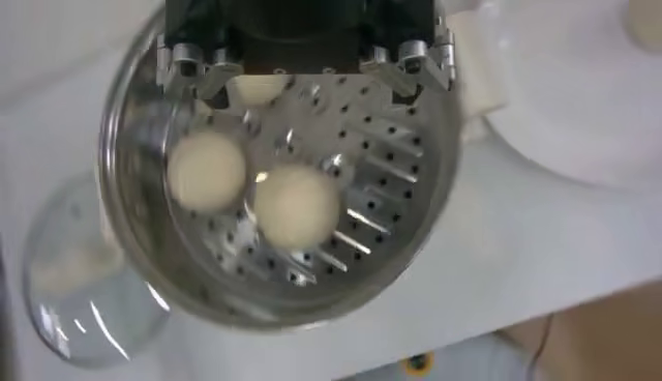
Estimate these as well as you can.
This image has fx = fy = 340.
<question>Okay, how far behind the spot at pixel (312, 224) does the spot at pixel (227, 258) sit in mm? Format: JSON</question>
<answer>{"estimate_mm": 46}</answer>
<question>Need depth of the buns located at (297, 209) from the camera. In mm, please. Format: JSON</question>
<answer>{"estimate_mm": 281}</answer>
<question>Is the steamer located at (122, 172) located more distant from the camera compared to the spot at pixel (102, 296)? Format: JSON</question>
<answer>{"estimate": false}</answer>
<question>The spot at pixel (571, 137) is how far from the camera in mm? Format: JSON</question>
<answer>{"estimate_mm": 393}</answer>
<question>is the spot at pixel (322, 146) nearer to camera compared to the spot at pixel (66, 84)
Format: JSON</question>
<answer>{"estimate": true}</answer>
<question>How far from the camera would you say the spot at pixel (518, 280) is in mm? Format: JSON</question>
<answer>{"estimate_mm": 400}</answer>
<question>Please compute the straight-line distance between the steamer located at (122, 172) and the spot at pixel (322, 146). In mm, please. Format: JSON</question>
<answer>{"estimate_mm": 182}</answer>
